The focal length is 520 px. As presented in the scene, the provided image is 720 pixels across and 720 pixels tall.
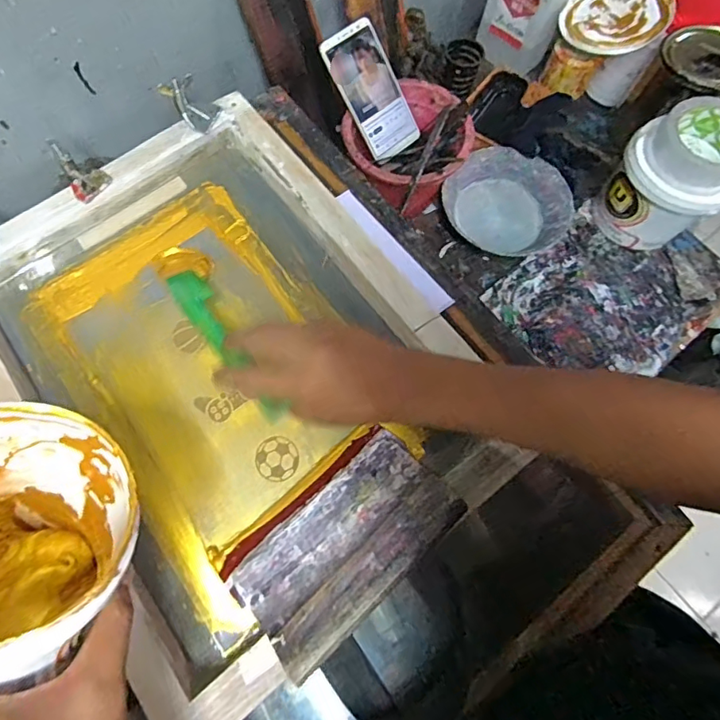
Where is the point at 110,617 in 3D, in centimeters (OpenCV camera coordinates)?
(-13.2, 13.4, 28.0)

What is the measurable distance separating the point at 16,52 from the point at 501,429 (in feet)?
1.864

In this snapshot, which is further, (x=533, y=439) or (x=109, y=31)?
(x=109, y=31)

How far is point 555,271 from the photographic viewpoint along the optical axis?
27.81 inches

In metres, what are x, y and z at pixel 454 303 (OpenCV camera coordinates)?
(0.091, -0.058, 0.523)

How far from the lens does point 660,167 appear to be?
0.606 meters

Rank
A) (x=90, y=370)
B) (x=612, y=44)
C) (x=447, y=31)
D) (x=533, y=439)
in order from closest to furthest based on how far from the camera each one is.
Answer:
(x=533, y=439)
(x=90, y=370)
(x=612, y=44)
(x=447, y=31)

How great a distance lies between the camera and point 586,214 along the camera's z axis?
73.3 cm

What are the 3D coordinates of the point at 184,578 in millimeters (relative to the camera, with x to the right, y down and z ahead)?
(-144, 173, 433)

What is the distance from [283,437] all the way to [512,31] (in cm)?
67.9

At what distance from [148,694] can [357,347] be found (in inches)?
10.98

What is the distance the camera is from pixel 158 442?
460 mm

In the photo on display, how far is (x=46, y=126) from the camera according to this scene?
21.26 inches

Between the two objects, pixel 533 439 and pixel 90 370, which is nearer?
pixel 533 439

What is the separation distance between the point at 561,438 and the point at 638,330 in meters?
0.402

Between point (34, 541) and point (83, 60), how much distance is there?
1.598ft

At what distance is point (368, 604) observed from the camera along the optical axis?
0.379 meters

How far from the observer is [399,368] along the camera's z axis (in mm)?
354

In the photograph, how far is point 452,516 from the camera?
1.307 ft

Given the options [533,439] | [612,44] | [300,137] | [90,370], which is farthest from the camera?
[612,44]

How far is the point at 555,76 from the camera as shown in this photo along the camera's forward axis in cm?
75.9

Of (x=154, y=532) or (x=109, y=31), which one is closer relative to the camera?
(x=154, y=532)

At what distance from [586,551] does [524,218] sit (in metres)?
0.401
